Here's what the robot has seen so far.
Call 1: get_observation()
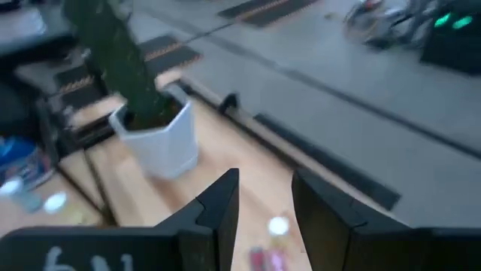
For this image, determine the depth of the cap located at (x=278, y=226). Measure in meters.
roughly 0.35 meters
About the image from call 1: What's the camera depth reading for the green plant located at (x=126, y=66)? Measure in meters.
roughly 0.35 meters
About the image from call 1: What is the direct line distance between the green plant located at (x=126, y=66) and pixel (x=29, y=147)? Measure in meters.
roughly 0.30 meters
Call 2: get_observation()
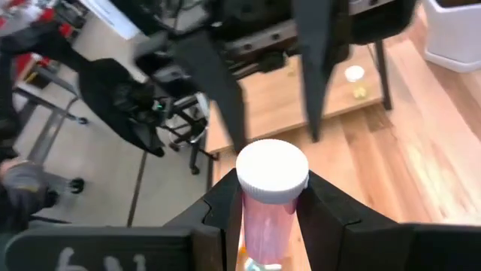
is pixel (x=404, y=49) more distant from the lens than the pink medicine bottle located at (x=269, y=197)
yes
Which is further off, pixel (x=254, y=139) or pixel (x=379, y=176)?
pixel (x=254, y=139)
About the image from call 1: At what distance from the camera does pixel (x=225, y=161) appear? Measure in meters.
roughly 0.52 meters
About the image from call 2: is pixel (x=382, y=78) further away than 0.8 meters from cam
no
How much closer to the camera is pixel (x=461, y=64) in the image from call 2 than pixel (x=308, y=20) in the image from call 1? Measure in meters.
2.93 meters
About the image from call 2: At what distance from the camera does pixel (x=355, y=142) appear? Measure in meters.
roughly 0.46 meters
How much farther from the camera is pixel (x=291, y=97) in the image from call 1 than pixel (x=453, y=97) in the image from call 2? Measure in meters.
1.74 meters
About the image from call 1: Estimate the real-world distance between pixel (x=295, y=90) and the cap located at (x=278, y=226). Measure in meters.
roughly 1.98 meters
